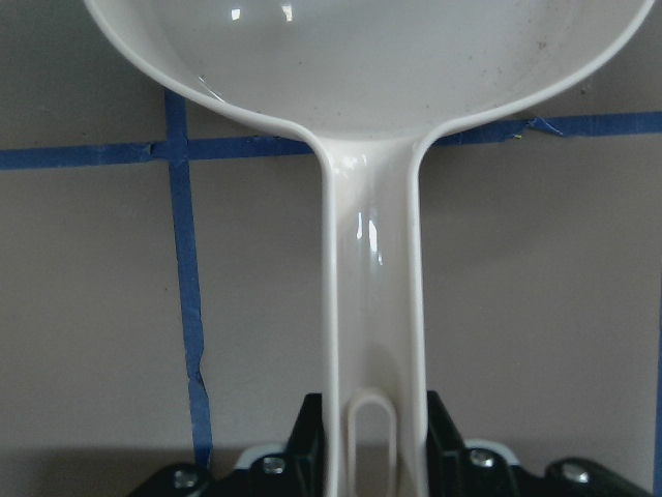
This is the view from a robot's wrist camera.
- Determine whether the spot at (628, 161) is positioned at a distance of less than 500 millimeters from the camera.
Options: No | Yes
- Yes
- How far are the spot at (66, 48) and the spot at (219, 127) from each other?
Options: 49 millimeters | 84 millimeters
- 84 millimeters
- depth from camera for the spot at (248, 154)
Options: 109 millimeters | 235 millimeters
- 235 millimeters
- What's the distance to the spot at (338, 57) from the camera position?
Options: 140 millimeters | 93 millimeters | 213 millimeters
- 213 millimeters
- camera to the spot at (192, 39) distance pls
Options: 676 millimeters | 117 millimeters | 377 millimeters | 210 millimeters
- 210 millimeters
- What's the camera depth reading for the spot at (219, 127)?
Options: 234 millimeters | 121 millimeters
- 234 millimeters
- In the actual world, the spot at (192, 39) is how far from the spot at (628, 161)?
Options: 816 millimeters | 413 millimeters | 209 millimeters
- 209 millimeters
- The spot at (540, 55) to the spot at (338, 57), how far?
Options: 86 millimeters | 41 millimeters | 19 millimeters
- 86 millimeters
